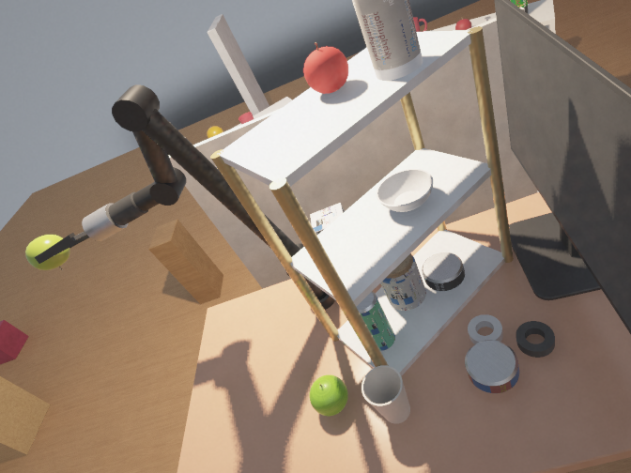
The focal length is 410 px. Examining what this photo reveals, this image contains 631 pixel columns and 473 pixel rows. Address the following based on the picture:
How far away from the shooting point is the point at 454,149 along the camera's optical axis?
4.103ft

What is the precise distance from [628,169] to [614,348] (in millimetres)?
348

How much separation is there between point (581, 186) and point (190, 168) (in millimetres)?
632

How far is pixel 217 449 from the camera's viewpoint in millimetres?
810

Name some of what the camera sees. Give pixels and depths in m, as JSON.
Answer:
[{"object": "cup", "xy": [384, 390], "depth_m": 0.720}, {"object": "jar", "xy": [405, 285], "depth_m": 0.789}]

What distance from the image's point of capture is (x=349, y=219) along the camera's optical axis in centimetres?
75.4

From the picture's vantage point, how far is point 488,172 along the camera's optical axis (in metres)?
0.700

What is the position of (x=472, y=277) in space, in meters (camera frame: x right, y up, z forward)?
(0.326, -0.085, 0.837)

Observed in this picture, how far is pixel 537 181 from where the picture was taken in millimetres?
829

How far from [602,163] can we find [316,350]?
620mm

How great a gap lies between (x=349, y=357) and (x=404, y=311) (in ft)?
0.480

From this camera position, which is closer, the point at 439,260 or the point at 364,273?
the point at 364,273

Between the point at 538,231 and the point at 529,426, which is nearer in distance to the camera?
the point at 529,426

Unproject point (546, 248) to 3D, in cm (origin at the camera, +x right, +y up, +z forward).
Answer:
(47.3, -2.4, 81.8)

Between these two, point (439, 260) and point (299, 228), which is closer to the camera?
point (299, 228)

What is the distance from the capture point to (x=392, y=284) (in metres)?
0.789

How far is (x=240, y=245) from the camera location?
56.79 inches

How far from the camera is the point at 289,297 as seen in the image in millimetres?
1031
